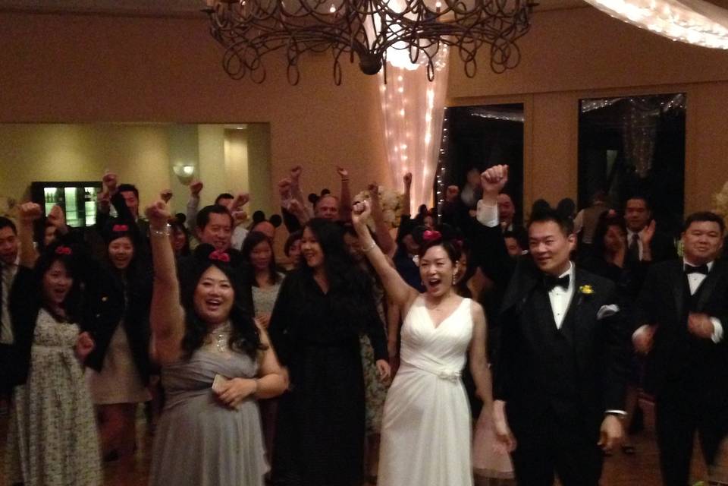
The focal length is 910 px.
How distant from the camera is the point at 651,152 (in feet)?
32.2

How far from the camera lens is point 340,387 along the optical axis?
4516 mm

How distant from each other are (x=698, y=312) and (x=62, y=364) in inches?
114

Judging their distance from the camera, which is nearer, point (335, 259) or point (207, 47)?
point (335, 259)

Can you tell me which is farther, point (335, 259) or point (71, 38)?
point (71, 38)

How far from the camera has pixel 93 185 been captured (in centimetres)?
1251

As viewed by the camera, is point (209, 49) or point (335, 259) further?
point (209, 49)

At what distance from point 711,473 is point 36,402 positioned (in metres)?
3.03

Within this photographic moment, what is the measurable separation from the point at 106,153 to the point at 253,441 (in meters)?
11.0

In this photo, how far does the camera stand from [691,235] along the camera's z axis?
4.11 meters

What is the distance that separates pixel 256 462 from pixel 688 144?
7.50 meters

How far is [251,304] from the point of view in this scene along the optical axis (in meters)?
4.45

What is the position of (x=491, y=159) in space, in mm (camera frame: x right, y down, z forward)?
(1524, -1005, 10914)

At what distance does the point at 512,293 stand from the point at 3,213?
18.5 ft

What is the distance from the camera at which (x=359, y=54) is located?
468 centimetres

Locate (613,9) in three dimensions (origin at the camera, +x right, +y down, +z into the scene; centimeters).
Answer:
(122, -114, 445)

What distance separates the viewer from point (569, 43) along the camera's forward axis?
32.9ft

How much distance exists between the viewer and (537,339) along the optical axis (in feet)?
11.5

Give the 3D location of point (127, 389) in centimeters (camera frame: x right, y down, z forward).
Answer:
(-126, 78, 484)

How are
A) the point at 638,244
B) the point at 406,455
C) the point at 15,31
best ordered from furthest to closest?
the point at 15,31 → the point at 638,244 → the point at 406,455

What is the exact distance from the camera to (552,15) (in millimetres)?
10109

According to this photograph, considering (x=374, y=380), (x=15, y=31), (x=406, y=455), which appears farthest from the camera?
(x=15, y=31)

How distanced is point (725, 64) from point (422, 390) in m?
6.72
